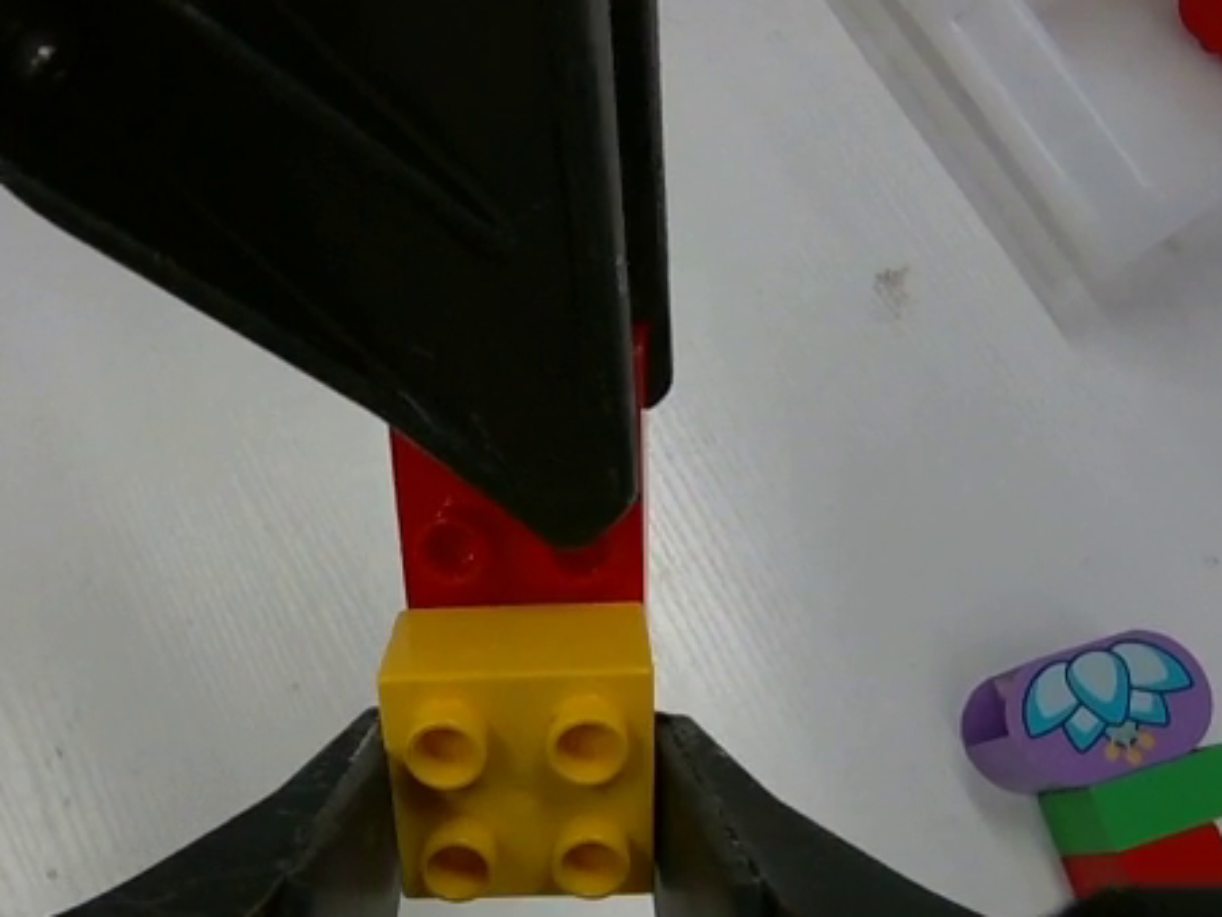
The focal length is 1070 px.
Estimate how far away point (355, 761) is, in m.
0.121
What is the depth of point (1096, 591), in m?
0.344
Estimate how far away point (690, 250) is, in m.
0.372
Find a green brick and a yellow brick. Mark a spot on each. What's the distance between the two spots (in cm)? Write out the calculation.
Green brick: pixel (1185, 793), depth ≈ 29.7 cm
Yellow brick: pixel (517, 710), depth ≈ 12.1 cm
Offset across the image ≈ 19.2 cm
Depth offset = 29.7 - 12.1 = 17.6 cm
Straight-line distance = √(offset across the image² + depth offset²) = √(19.2² + 17.6²) = 26.0 cm
